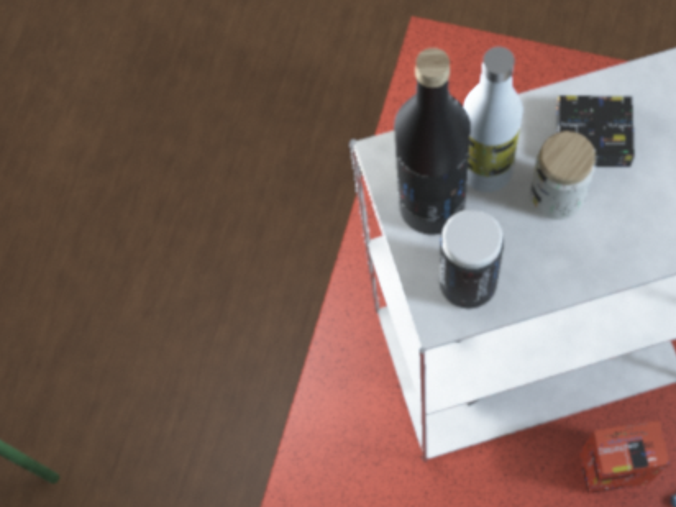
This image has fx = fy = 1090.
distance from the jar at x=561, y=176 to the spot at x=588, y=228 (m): 0.11
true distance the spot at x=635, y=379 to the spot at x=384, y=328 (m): 0.42
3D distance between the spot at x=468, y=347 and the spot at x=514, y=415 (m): 0.31
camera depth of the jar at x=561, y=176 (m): 1.14
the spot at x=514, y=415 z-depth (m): 1.75
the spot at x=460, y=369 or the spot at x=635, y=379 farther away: spot at x=635, y=379
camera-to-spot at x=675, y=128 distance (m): 1.26
